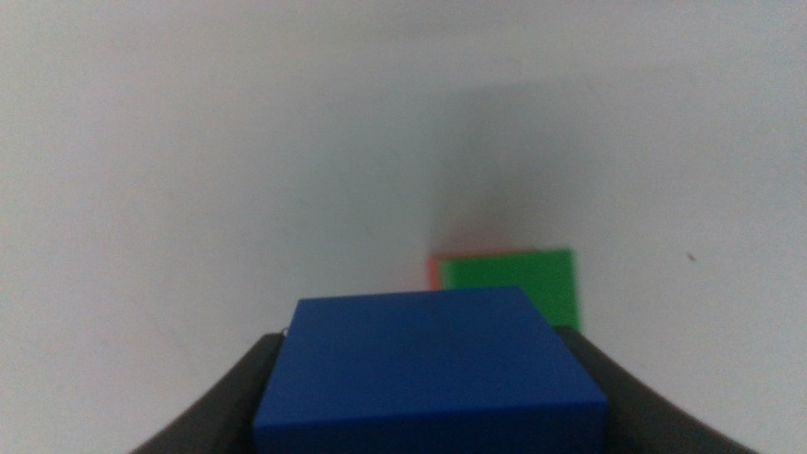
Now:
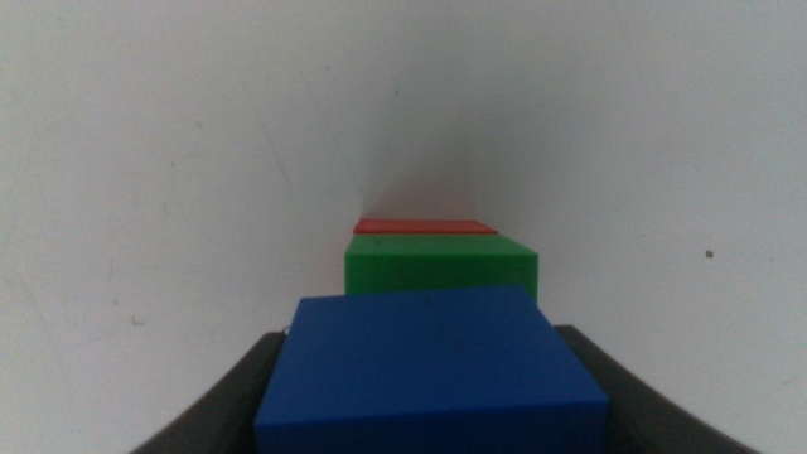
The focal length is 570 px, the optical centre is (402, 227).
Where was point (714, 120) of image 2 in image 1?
[679, 163]
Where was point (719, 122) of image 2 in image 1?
[683, 164]
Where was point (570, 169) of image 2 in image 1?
[580, 208]
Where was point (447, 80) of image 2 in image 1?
[481, 153]
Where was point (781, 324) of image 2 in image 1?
[758, 310]
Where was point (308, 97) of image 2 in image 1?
[382, 175]
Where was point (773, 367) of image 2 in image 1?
[759, 345]
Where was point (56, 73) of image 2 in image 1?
[199, 176]
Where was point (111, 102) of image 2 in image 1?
[240, 193]
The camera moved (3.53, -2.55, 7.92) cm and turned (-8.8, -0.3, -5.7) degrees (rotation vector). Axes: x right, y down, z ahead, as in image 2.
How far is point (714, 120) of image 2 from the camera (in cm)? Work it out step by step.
In image 1: (679, 163)
Lens distortion: small
Without the rotation = (679, 163) rotated by (8.8, 0.3, 5.7) degrees = (700, 101)
Disparity in y = 101 - 120 = -19 px
Pixels from centre = 101 - 227 = -126 px
Depth = (focal length * move down - pixels from centre * move ahead) / disparity = (570 * (-2.55) - (-126) * 7.92) / (-19) = (-1453.5 - (-997.92)) / (-19) = -455.58 / (-19) = 24.0 cm
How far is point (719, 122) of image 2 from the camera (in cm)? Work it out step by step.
In image 1: (683, 164)
Lens distortion: small
Without the rotation = (683, 164) rotated by (8.8, 0.3, 5.7) degrees = (703, 103)
Disparity in y = 103 - 122 = -19 px
Pixels from centre = 103 - 227 = -124 px
Depth = (focal length * move down - pixels from centre * move ahead) / disparity = (570 * (-2.55) - (-124) * 7.92) / (-19) = (-1453.5 - (-982.08)) / (-19) = -471.42 / (-19) = 24.8 cm
